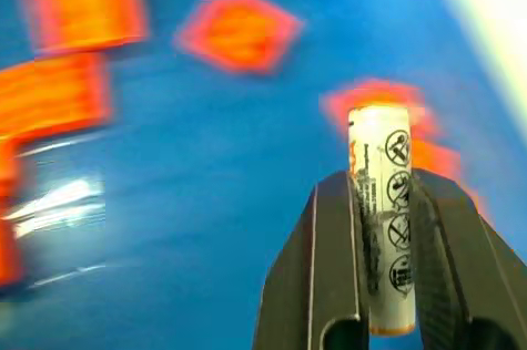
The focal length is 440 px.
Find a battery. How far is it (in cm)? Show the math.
Location: (378, 129)
Edge pixels: (378, 105), (386, 334)
Span in pixels = sqrt((386 - 378)^2 + (334 - 105)^2) = 229 px
Actual span: about 4.7 cm
Distance from the camera = focal length * actual span / span in pixels = 440 * 4.7 / 229 = 9.0 cm
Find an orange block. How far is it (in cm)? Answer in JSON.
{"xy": [241, 32], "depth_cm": 19.6}
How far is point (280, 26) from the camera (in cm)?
20.1
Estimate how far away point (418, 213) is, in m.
0.081
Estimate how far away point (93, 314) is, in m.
0.150
